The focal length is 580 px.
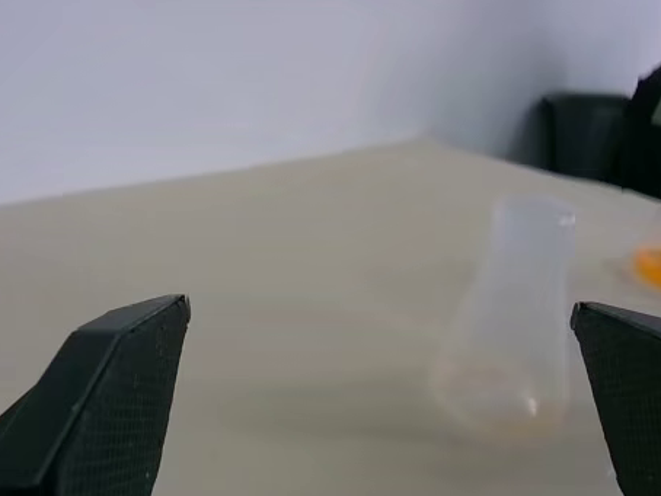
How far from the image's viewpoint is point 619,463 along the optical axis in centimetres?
8.6

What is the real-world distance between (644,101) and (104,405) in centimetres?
113.3

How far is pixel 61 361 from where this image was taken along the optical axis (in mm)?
71

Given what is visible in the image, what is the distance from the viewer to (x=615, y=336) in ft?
0.294

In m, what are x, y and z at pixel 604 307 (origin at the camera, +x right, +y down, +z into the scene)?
(0.047, 0.010, 0.097)

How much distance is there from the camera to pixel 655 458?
0.251 feet

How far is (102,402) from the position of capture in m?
0.066

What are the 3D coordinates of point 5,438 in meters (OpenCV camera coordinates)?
(-0.034, 0.020, 0.060)

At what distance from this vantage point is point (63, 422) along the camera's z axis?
6.1 centimetres

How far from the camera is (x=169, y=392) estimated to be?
9.3 centimetres

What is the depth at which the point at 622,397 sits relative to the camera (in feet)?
0.284

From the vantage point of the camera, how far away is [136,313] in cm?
8.7

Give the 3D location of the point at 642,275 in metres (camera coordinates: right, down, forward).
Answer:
(0.298, 0.026, 0.541)

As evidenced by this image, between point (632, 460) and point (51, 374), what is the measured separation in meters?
0.081
